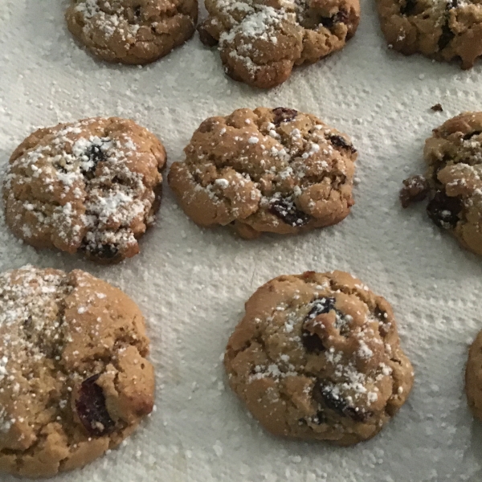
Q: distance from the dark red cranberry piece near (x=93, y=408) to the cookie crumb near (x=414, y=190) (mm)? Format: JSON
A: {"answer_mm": 135}
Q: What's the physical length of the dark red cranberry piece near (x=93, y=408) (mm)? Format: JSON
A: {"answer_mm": 18}
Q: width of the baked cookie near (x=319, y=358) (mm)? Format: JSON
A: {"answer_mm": 59}
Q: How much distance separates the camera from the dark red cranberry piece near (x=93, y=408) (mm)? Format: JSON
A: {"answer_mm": 268}
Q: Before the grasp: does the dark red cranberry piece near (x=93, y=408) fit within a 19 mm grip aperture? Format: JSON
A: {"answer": true}
